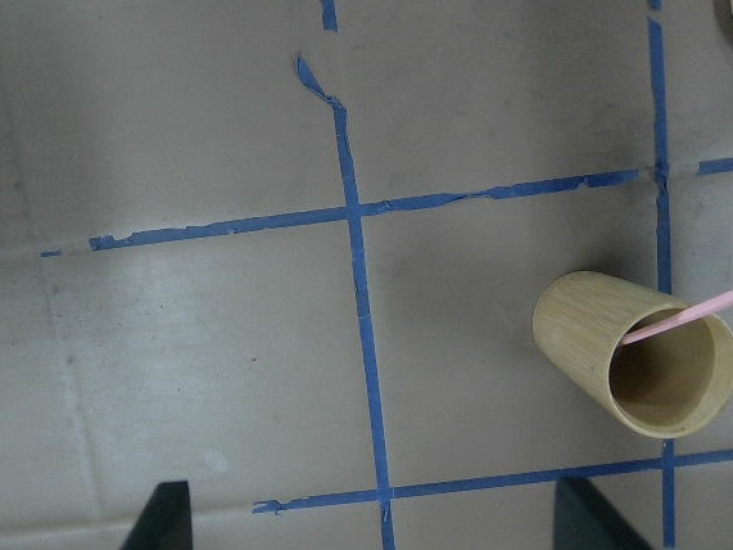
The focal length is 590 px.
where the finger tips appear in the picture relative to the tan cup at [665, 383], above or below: below
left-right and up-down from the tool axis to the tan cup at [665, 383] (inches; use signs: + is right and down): (8.5, 1.4)
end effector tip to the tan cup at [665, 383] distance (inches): 12.7
